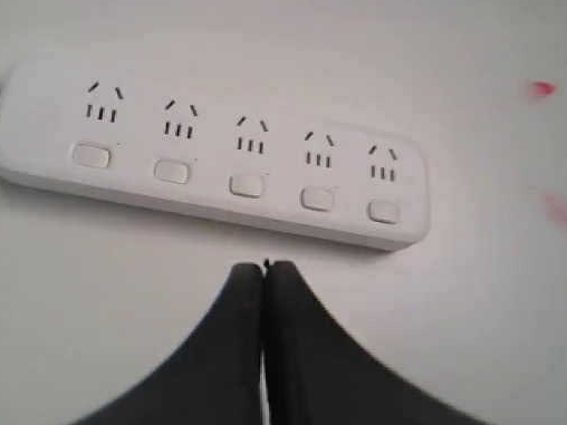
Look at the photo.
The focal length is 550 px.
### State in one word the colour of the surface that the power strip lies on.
white

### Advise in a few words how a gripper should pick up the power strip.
grip across its narrow width, near the middle

### the point at (467,301) or the strip at (209,152) nearer to camera
Answer in JSON.
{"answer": "strip at (209,152)"}

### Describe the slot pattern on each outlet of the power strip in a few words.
two slanted slots above three upright slots

